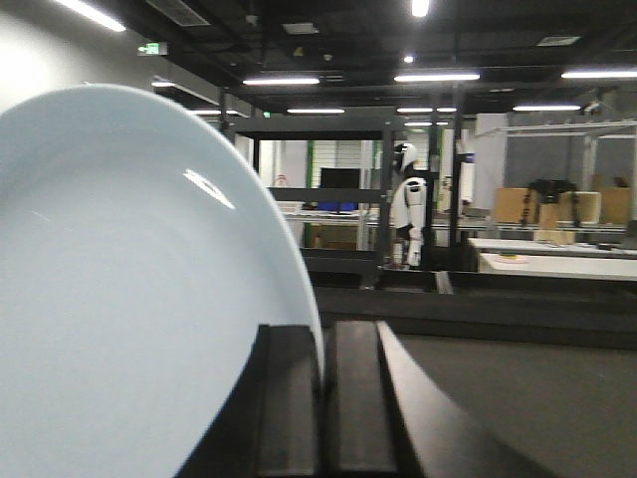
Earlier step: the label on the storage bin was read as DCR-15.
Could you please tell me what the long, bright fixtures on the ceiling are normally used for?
They are normally used to light the room.
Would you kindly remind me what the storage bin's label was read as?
DCR-15
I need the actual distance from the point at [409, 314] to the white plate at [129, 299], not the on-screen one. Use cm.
The distance is about 97.8cm.
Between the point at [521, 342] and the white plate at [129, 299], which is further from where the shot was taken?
The point at [521, 342], it's more distant.
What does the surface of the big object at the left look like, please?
Smooth, plain and slightly glossy
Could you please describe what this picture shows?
A large, smooth, pale object fills the left foreground beside dark gripper fingers, with a high-ceilinged indoor workspace containing a white robot-like figure, tables and cardboard boxes behind.
